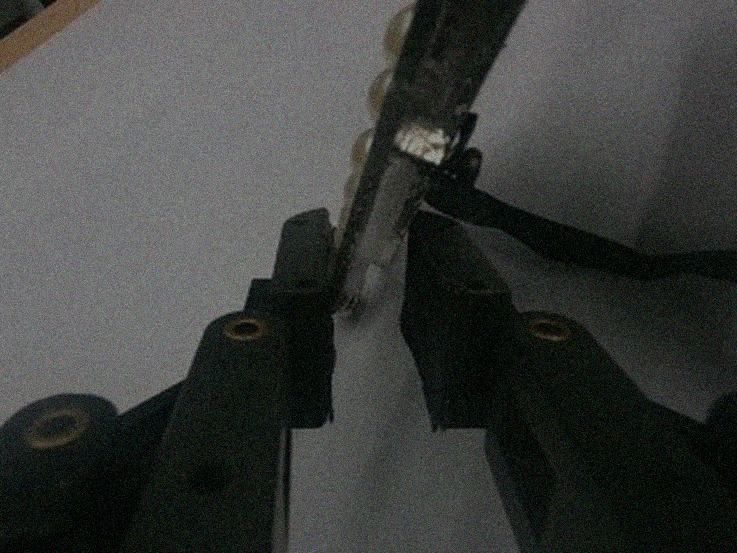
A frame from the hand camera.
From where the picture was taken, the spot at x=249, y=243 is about 0.174 metres away.
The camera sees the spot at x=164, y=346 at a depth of 0.153 metres.
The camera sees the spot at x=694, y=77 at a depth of 0.194 metres.
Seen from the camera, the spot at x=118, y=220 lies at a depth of 0.191 metres.
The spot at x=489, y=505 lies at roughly 0.116 metres from the camera.
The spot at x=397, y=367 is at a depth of 0.139 metres.
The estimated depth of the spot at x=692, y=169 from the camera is 0.167 metres.
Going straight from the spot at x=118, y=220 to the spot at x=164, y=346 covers 0.068 metres.
